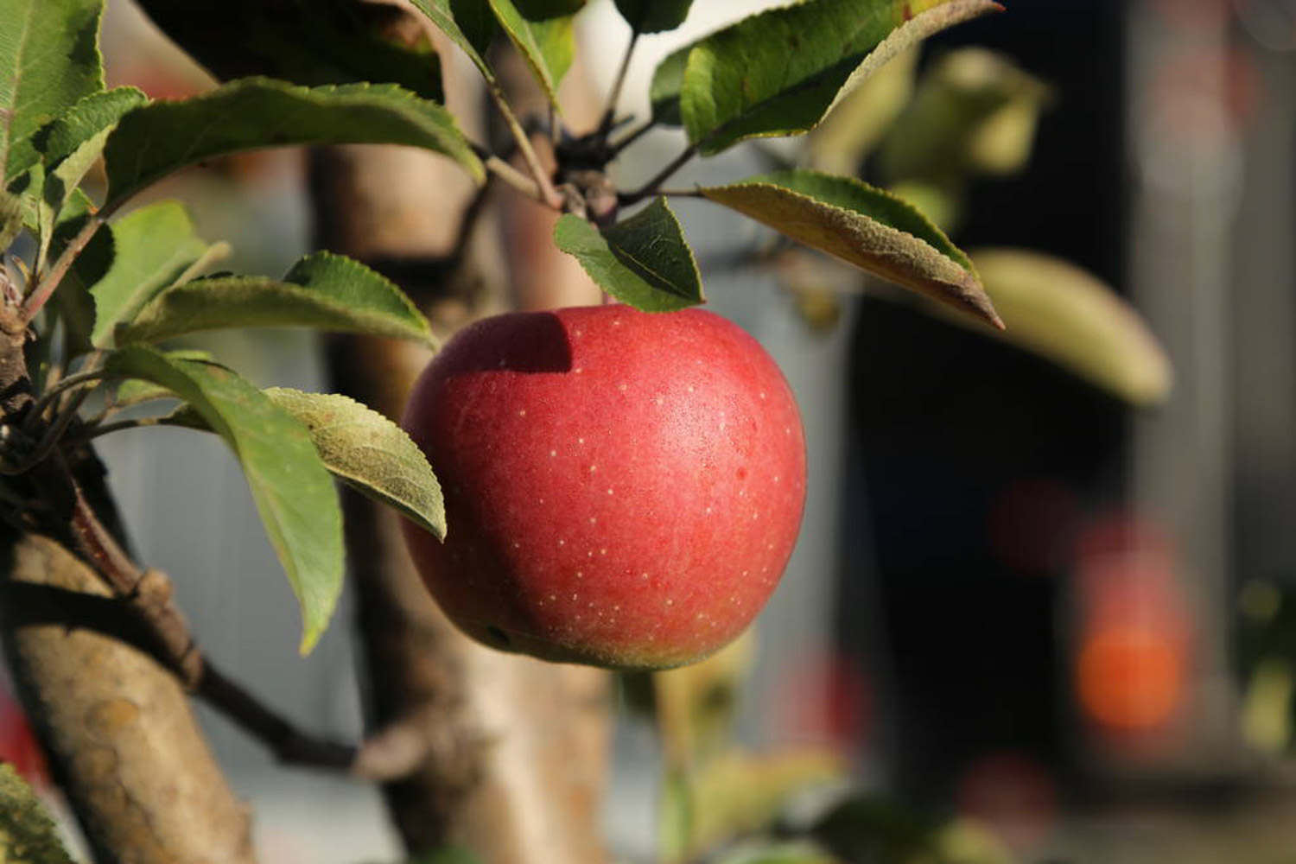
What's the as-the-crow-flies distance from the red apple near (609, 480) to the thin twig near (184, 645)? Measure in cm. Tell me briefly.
Close to 10.1 centimetres.
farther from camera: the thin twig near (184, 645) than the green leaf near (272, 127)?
yes
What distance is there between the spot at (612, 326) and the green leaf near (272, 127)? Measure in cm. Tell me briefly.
9.5 centimetres or so.
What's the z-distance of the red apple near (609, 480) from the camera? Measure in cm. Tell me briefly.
About 45.0 centimetres.
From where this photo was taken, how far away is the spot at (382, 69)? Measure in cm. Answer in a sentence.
I'd say 46.2 centimetres.
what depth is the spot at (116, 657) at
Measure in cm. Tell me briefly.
Approximately 46.8 centimetres.
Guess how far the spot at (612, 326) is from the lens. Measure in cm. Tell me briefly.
Roughly 46.1 centimetres from the viewpoint.
